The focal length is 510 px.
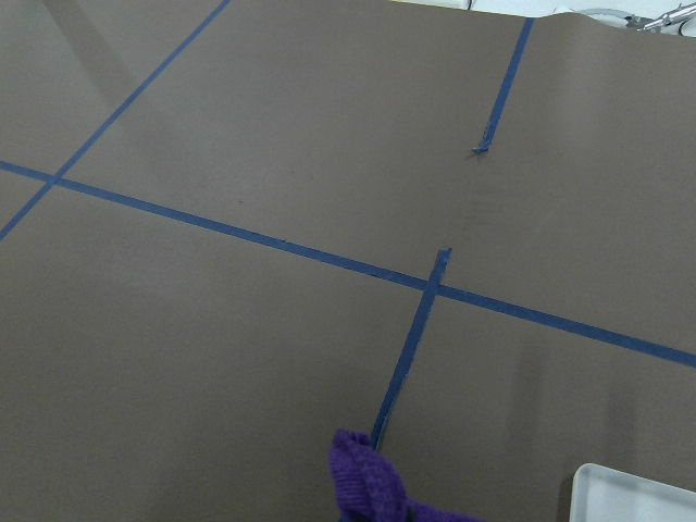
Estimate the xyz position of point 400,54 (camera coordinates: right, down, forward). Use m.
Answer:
(0.060, -0.242, 0.584)

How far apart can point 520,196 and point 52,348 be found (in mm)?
412

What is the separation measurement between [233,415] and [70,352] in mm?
151

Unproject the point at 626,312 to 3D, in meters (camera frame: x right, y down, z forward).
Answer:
(0.205, 0.036, 0.372)

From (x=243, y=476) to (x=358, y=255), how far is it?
192 millimetres

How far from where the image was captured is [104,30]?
0.686 m

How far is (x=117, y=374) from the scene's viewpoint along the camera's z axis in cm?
38.7

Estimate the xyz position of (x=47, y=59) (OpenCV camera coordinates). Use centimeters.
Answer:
(-39.6, -26.9, 66.1)

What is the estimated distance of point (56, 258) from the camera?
0.461 m

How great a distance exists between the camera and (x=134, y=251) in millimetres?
456

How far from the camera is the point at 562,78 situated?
0.531m

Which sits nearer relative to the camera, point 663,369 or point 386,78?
point 663,369

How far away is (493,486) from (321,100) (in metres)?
0.414

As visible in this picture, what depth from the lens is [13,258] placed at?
467 millimetres

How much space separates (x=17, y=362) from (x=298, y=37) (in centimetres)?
47.0

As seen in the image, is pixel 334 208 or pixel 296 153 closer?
pixel 334 208

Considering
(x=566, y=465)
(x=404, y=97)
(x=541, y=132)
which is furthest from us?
(x=404, y=97)

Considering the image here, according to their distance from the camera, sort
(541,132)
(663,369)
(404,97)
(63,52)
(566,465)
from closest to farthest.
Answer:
(566,465), (663,369), (541,132), (404,97), (63,52)

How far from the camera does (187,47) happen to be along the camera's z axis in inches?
25.24

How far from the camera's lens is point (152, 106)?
22.73 inches

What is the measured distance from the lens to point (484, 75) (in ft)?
1.798

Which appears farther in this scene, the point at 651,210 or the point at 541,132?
the point at 541,132

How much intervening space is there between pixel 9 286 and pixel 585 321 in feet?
1.583
